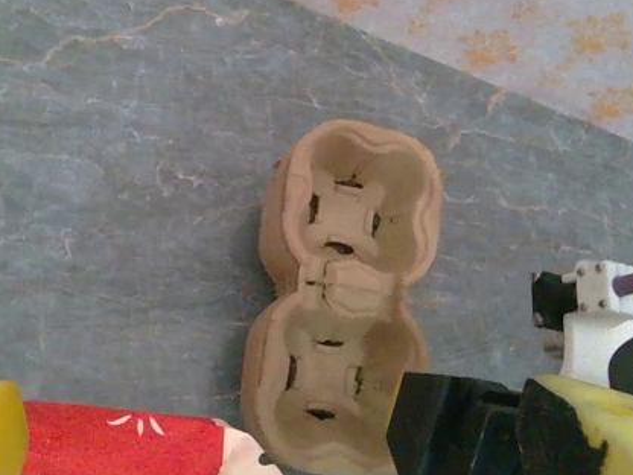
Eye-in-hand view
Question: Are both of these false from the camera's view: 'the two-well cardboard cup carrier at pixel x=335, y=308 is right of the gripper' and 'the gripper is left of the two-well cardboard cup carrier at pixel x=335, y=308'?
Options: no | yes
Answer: no

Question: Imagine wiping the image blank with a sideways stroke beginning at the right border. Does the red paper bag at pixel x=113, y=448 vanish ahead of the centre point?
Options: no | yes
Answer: no

